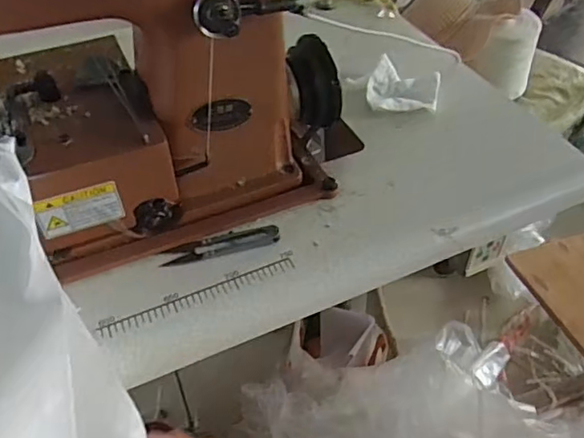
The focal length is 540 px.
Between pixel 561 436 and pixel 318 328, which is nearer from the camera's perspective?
pixel 561 436

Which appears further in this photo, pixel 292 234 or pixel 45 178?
pixel 292 234

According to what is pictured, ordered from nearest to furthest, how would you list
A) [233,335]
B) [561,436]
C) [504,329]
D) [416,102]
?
[233,335], [416,102], [561,436], [504,329]

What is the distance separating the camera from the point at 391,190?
0.52m

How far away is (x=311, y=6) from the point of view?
0.81 metres

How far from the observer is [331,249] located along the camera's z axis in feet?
1.55

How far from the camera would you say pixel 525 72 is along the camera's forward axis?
109.4 cm

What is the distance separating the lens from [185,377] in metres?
1.07

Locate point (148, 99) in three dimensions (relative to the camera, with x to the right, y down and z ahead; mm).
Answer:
(-118, -98, 451)

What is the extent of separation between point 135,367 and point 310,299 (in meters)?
0.15

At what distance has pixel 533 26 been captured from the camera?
3.377 ft

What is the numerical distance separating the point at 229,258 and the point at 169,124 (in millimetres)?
122

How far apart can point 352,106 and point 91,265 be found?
32.5 cm

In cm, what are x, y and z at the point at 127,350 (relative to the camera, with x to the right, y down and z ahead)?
(-12.3, 9.9, 41.3)

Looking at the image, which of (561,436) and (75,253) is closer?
(75,253)

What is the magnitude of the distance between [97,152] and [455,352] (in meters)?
0.79

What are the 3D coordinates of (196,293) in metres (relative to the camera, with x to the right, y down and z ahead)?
(-0.077, 0.060, 0.443)

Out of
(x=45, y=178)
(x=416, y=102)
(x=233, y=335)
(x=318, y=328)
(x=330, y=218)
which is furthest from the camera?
(x=318, y=328)

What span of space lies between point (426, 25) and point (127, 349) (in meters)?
0.89

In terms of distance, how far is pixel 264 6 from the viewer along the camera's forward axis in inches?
15.61

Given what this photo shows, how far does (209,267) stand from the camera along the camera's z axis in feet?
1.51

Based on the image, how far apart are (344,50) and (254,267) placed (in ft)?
1.25

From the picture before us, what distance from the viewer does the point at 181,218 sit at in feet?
1.61
